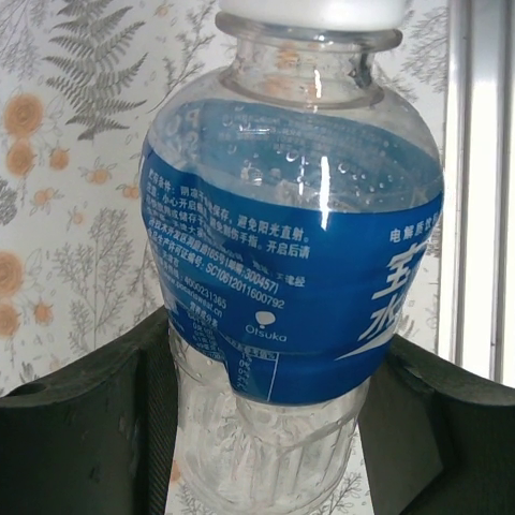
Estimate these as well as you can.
> Give me the side offset to the bottle located at (289, 268), measured from the fingertips.
right by 3 millimeters
